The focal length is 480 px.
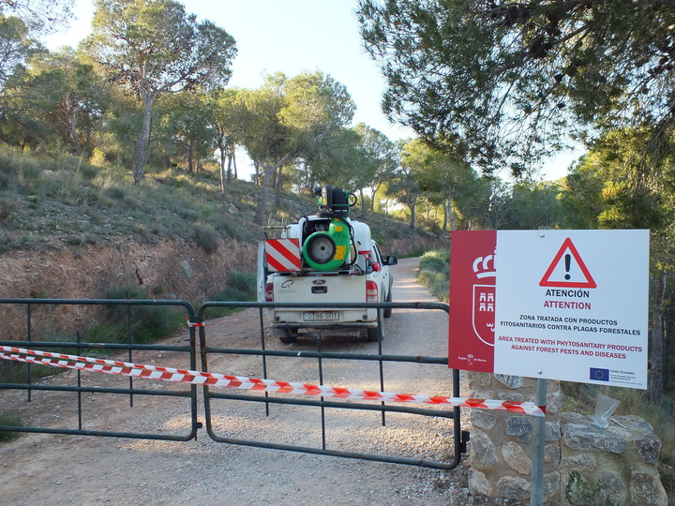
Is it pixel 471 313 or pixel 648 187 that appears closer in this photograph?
pixel 471 313

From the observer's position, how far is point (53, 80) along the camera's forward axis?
71.9ft

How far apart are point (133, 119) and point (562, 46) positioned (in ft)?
89.9

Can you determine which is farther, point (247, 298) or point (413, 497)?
point (247, 298)

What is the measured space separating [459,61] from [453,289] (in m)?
5.38

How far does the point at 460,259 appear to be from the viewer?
3.07 metres

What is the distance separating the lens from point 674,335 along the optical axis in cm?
2248

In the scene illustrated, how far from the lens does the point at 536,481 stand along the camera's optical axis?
105 inches

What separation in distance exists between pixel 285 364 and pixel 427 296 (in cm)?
891

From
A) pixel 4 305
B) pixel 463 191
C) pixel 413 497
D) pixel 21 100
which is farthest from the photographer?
pixel 463 191

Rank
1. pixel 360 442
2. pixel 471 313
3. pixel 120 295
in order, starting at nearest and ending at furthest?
pixel 471 313 → pixel 360 442 → pixel 120 295

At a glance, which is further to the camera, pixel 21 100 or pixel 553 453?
pixel 21 100

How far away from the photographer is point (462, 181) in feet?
114

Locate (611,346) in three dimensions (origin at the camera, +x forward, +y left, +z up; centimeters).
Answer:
(251, -143, -49)

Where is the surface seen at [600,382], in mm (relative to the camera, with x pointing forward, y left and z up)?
(2502, -1369, -676)

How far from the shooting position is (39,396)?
612 centimetres

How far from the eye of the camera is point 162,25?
21.0 meters

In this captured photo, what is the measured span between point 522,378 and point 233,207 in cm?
2315

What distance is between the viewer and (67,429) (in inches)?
187

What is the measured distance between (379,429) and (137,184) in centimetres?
1750

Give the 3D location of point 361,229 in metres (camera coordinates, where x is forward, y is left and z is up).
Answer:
(8.92, -0.44, 0.44)

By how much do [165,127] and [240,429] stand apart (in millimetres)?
30319

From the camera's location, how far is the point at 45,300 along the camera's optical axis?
15.4ft
